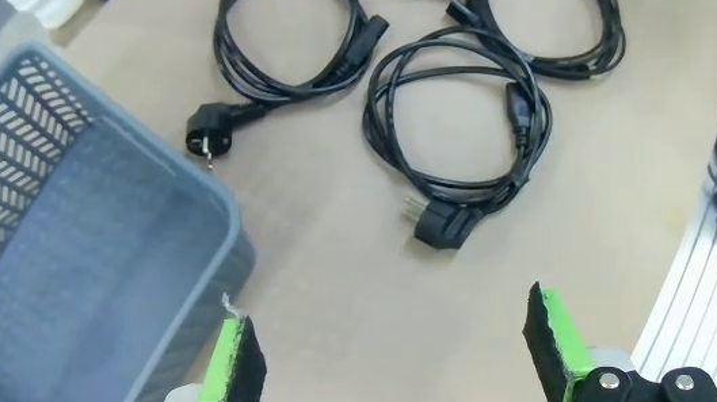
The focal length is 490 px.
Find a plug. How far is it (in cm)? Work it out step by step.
Position in the image: (445, 225)
Edges: (436, 248), (446, 203)
Span in pixels = √((446 - 436)² + (248 - 203)²) = 46 px
Real span ≈ 3.4 cm
Distance from the camera = focal length · real span / span in pixels = 490 · 3.4 / 46 = 36.2 cm
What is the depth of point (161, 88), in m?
0.393
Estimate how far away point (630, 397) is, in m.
0.091
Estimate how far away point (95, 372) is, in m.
0.326
